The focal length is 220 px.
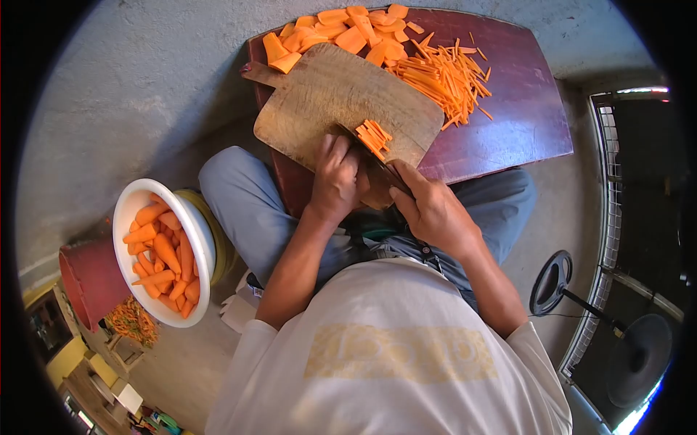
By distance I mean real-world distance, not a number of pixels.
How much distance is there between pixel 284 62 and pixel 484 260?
463 millimetres

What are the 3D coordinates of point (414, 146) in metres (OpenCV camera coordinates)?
(0.103, -0.145, 0.367)

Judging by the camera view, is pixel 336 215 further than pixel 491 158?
No

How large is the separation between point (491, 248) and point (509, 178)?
16.5cm

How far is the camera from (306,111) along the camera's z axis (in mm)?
344

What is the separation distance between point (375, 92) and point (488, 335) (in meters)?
0.42

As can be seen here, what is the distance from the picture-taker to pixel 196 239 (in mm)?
339

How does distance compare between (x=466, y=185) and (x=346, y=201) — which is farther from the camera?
(x=466, y=185)

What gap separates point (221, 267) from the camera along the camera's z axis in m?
0.51

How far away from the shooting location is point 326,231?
0.36 m

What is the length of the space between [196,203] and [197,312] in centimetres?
26.4

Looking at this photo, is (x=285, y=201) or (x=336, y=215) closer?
(x=336, y=215)

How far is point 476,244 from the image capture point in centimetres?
26.8

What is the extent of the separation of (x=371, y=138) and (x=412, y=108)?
9.9cm

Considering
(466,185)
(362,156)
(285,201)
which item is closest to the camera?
(362,156)

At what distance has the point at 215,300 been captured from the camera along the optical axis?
90.7cm

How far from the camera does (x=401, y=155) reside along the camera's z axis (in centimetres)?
36.9

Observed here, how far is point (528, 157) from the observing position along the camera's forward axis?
0.42 meters

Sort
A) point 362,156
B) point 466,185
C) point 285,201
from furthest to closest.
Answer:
point 466,185 → point 285,201 → point 362,156

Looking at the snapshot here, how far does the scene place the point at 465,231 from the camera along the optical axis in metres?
0.26

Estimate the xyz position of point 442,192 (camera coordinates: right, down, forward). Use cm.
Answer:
(10.9, -4.5, 26.4)

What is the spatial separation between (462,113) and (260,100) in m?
0.41

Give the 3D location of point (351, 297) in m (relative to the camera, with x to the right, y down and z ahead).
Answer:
(-0.007, 0.096, 0.294)
